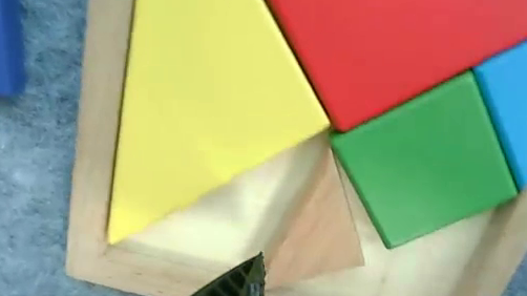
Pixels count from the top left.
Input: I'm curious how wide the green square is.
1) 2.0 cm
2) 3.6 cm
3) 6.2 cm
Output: 2
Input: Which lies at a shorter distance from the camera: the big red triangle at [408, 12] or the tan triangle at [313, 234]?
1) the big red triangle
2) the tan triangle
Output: 1
